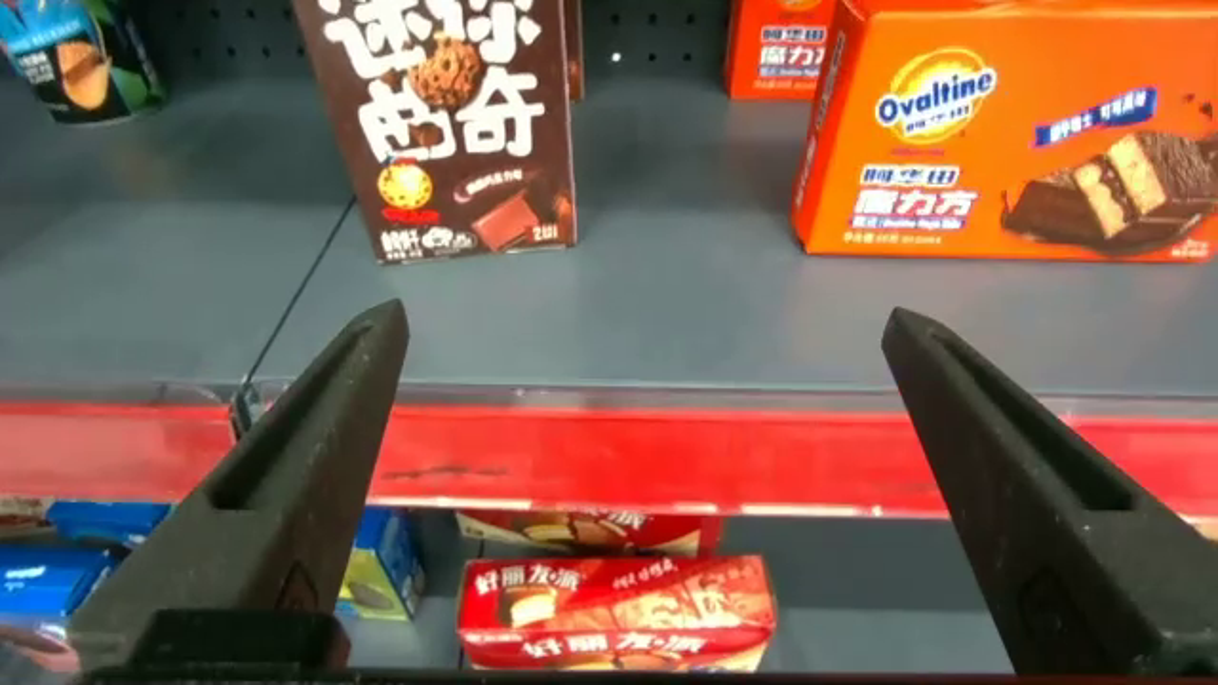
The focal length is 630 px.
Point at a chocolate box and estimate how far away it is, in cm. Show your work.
Position in the image: (457, 124)
Opposite edges: (335, 132), (569, 122)
Size in the image = √((569 - 335)² + (132 - 122)²) = 234 px
True size ≈ 8.9 cm
Depth = focal length × true size / size in the image = 630 × 8.9 / 234 = 24.0 cm
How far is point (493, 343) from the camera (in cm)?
24.8
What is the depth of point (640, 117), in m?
0.392
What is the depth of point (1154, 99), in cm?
22.9
